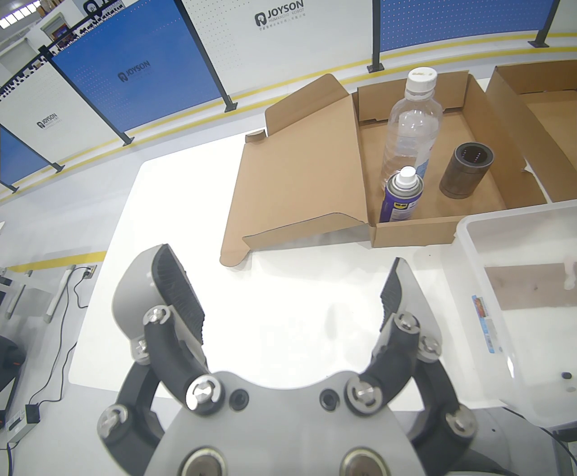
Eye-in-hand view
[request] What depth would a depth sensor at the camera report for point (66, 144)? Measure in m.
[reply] 2.82m
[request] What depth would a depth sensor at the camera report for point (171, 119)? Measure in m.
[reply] 2.48m
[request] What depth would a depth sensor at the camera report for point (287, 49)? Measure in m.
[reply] 1.85m
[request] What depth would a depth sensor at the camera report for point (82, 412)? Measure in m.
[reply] 1.09m
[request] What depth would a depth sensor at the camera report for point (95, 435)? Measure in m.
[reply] 1.01m
